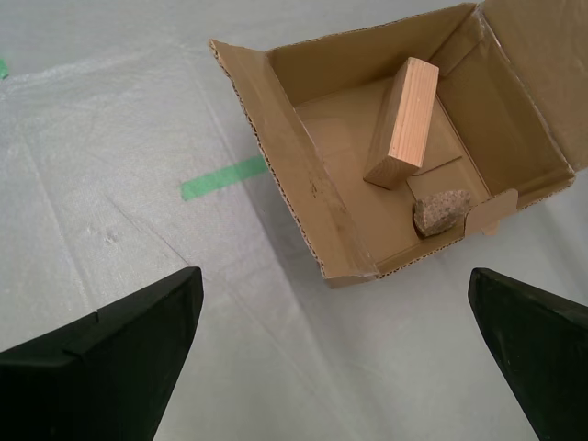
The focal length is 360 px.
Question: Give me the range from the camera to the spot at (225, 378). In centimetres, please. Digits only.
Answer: 32.1

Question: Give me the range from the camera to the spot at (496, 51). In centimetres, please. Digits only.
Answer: 36.1

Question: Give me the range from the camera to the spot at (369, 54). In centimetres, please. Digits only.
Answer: 36.8

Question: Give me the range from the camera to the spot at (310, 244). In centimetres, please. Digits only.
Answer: 20.3

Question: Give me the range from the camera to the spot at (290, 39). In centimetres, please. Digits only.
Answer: 43.0

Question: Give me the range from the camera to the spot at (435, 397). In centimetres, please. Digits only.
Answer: 36.2

